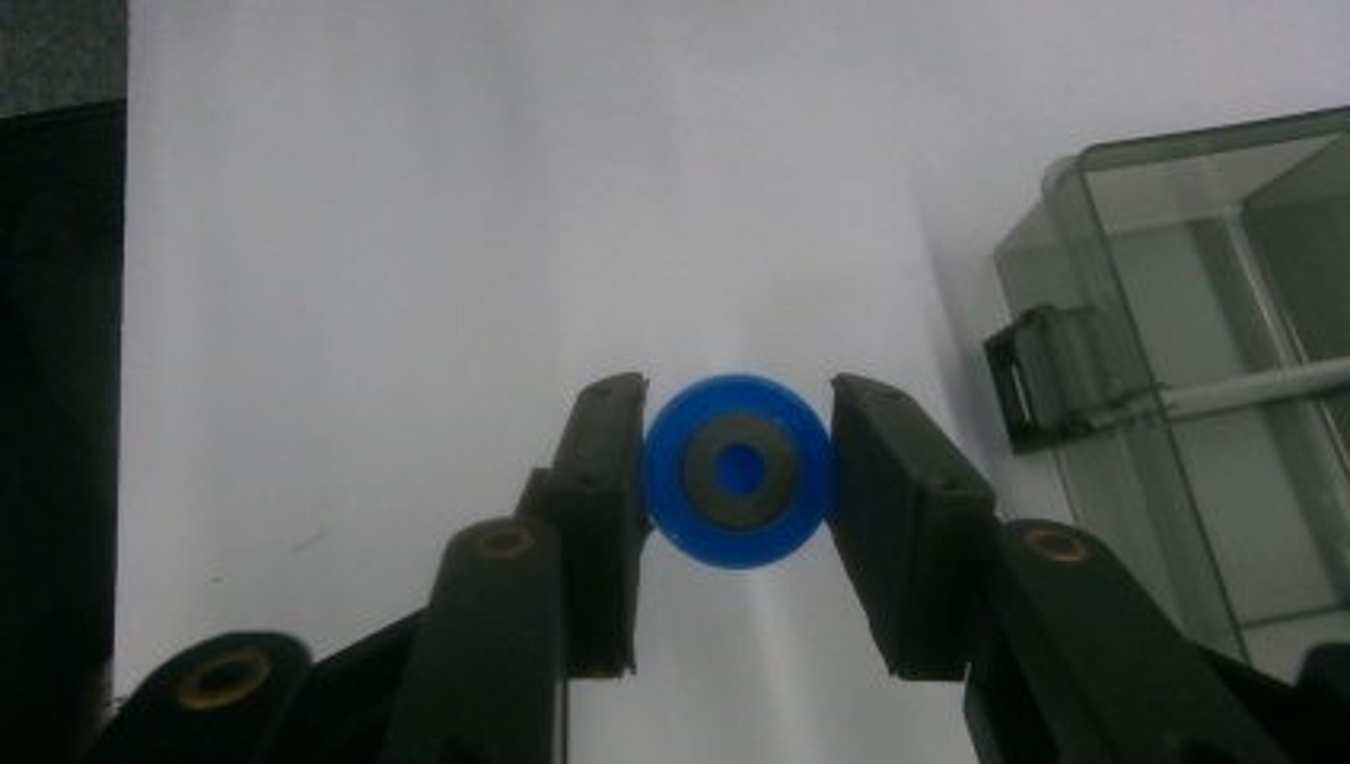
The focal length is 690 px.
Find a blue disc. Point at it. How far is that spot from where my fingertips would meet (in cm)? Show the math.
Where the fingertips would meet: pixel (728, 422), depth ≈ 11.2 cm
Blue disc: pixel (733, 399), depth ≈ 8.8 cm
Ahead = object depth − fingertip depth = 8.8 − 11.2 = -2.4 cm
Right of the fingertips ≈ -0.1 cm
Down from the fingertips ≈ -0.4 cm
Distance = √(ahead² + right² + down²) = √((-2.4)² + (-0.1)² + (-0.4)²) = 2.4 cm
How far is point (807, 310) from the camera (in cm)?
16.5
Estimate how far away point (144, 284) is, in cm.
16.8
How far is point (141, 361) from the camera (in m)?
0.163
